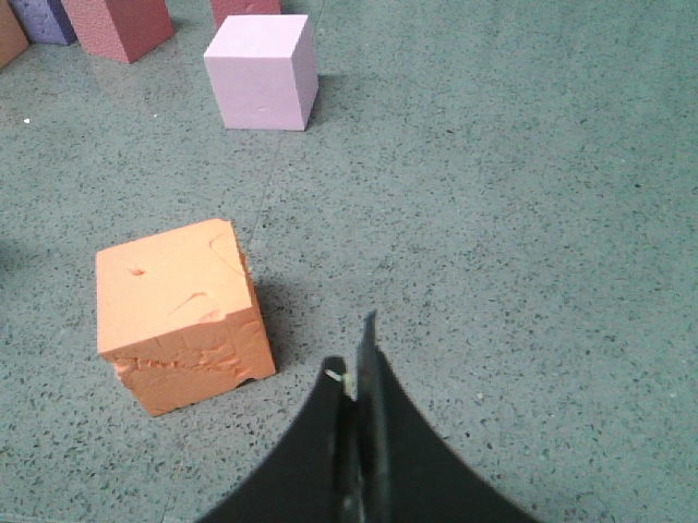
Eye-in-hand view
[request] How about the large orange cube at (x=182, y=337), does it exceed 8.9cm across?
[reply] No
